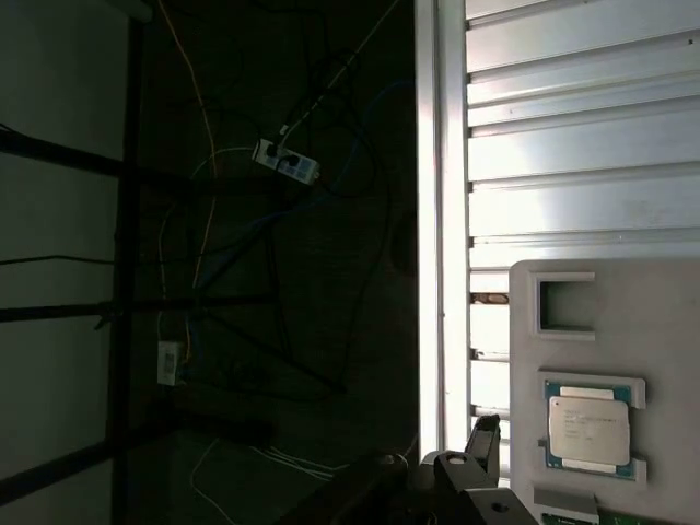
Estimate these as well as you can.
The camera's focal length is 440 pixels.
Which of the two, the spot at column 139, row 471 or the worktop at column 580, row 164, is further from the camera?
Options: the worktop at column 580, row 164 | the spot at column 139, row 471
the spot at column 139, row 471
Which of the two, the spot at column 357, row 442 or the spot at column 61, row 378, is further from the camera?
Options: the spot at column 357, row 442 | the spot at column 61, row 378
the spot at column 61, row 378
Which of the two, the spot at column 615, row 212 or the spot at column 159, row 168, is further from the camera?
Options: the spot at column 159, row 168 | the spot at column 615, row 212
the spot at column 159, row 168
Which of the two, the spot at column 462, row 114 or the spot at column 142, row 43, is further from the camera?
Options: the spot at column 462, row 114 | the spot at column 142, row 43
the spot at column 142, row 43
